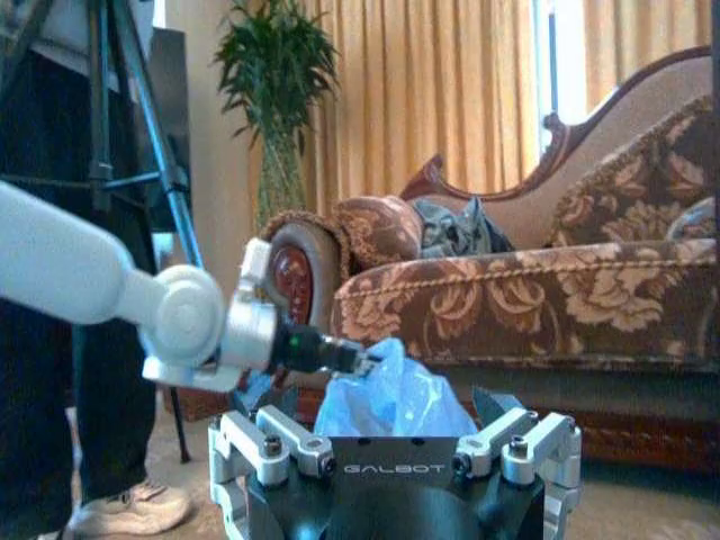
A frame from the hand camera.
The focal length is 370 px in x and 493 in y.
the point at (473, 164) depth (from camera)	2.48 m
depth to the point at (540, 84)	2.28 m
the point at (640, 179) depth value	1.33 m
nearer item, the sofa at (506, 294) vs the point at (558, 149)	the sofa at (506, 294)
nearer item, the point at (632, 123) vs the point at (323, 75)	the point at (632, 123)
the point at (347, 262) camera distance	1.25 m
